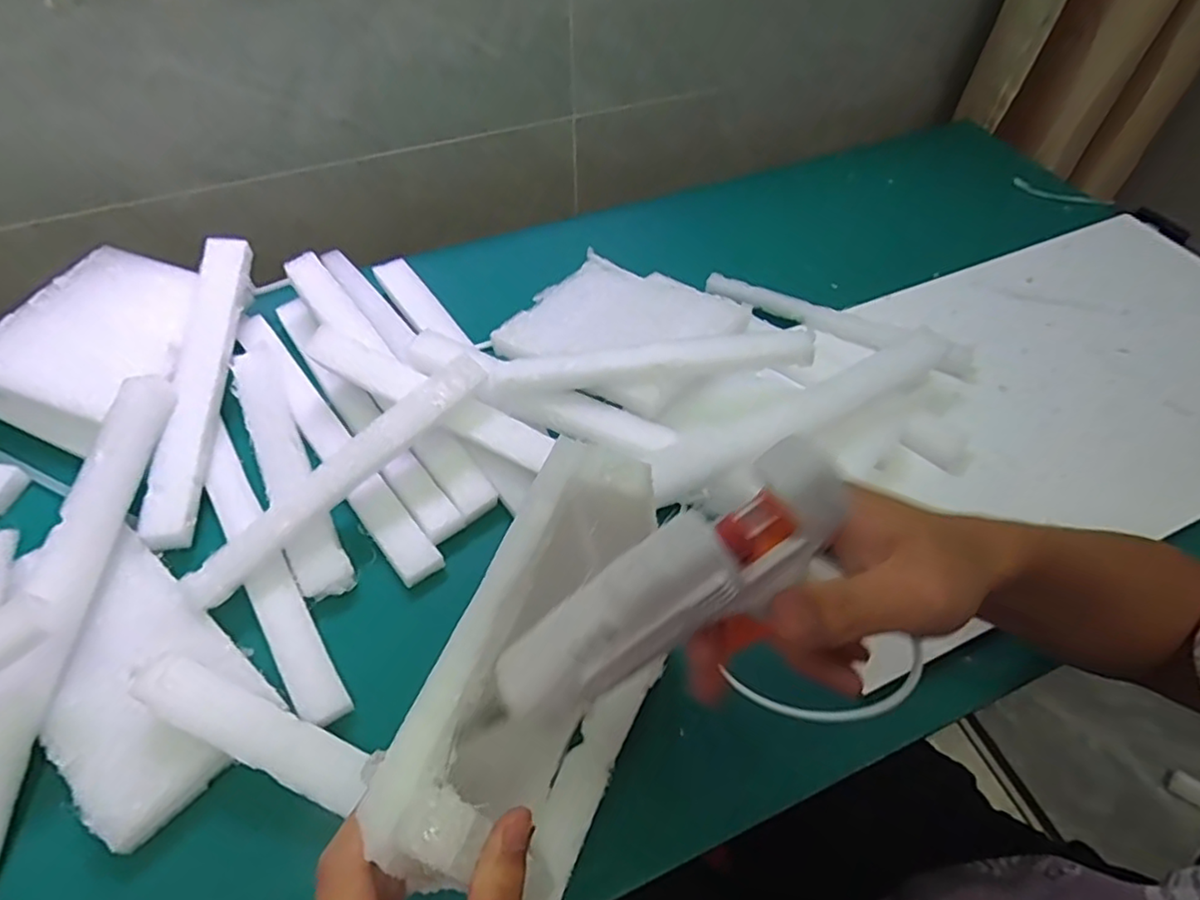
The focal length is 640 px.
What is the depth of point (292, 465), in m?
0.483
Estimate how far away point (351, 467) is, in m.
0.442
